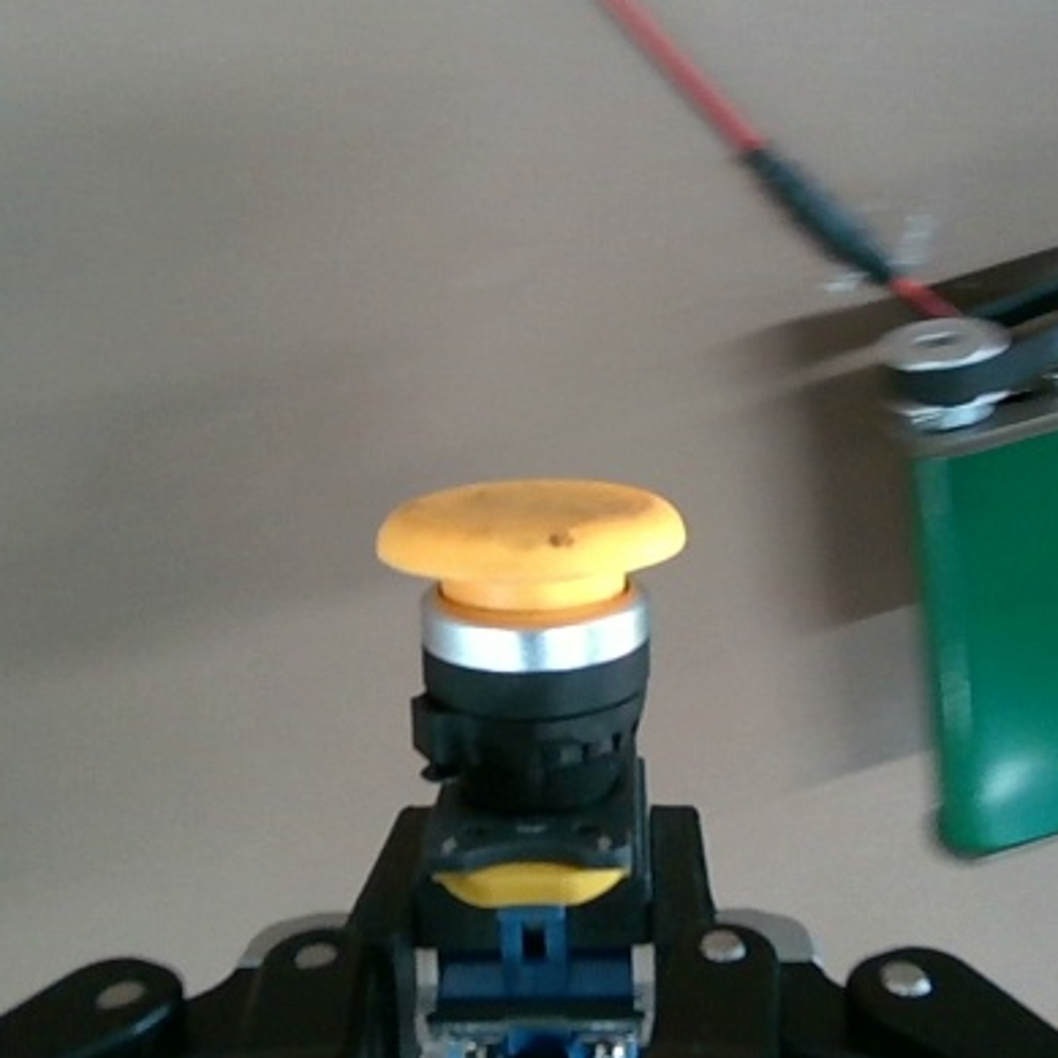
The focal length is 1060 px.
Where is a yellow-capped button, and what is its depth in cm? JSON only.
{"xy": [512, 545], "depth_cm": 12.6}
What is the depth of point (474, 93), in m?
0.27
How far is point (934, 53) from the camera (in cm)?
29.2
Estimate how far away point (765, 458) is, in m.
0.34
